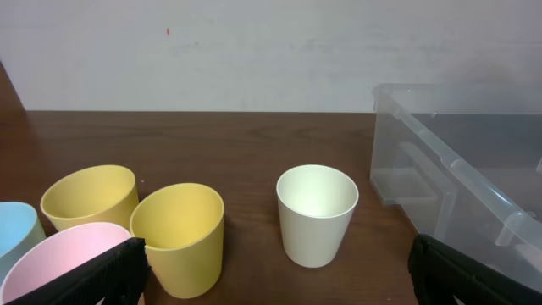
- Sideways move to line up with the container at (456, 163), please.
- Right by 14.1cm
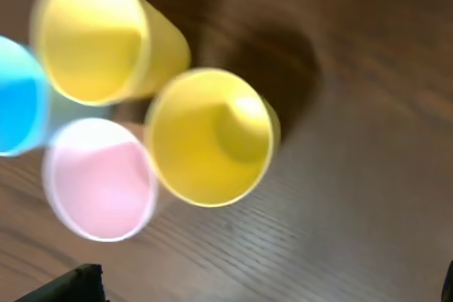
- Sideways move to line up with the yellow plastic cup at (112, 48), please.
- Left by 10.8cm
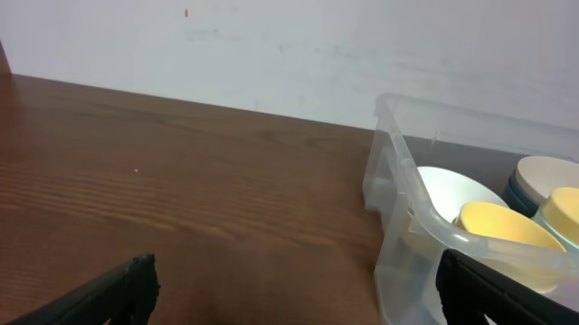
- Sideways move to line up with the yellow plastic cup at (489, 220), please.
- Right by 17.3cm
